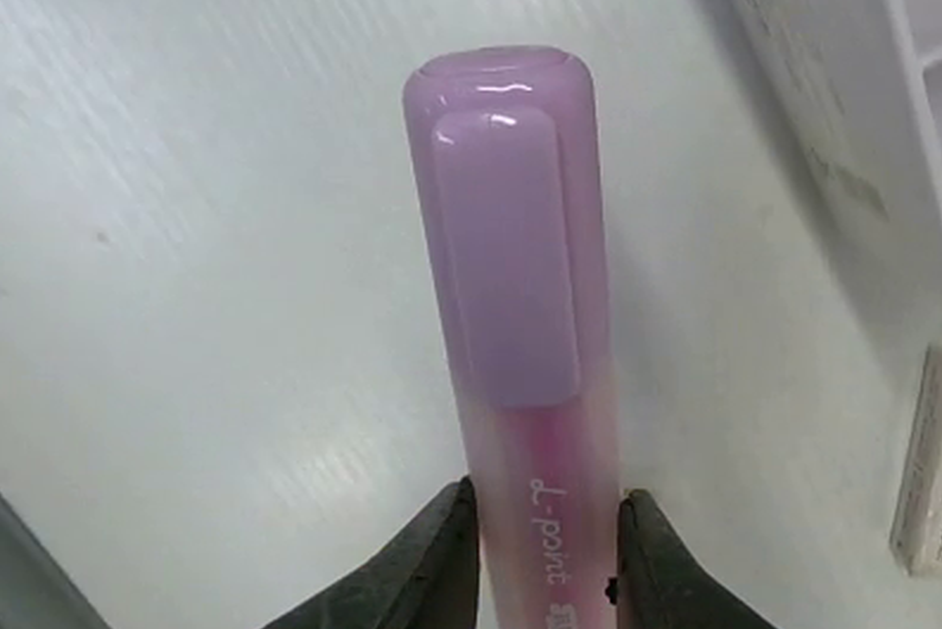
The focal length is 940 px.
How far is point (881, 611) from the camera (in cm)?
24.4
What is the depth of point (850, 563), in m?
0.240
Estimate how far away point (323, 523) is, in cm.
23.2
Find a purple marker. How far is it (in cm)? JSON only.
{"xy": [501, 119], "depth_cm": 10.6}
